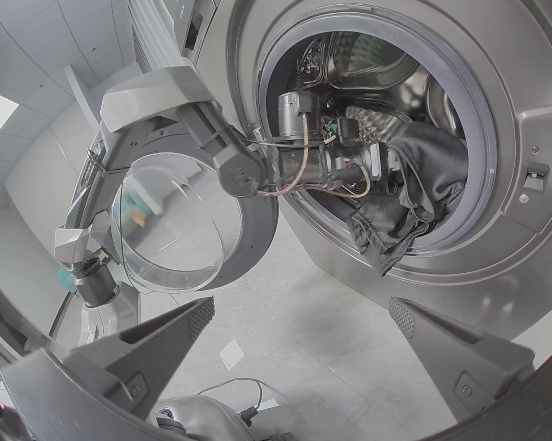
Is the point at (162, 240) located more distant from the camera compared to the point at (139, 178)? Reply YES or NO. Answer: YES
Is the point at (136, 160) located more distant from the camera compared to the point at (363, 126)? Reply YES or NO. Answer: NO
Is the point at (346, 173) located more distant from the camera compared to the point at (365, 329)? Reply YES or NO. Answer: NO
Tell me the distance from the viewpoint to the point at (373, 102). (Unit: mm) Leave out the unit. Answer: 368
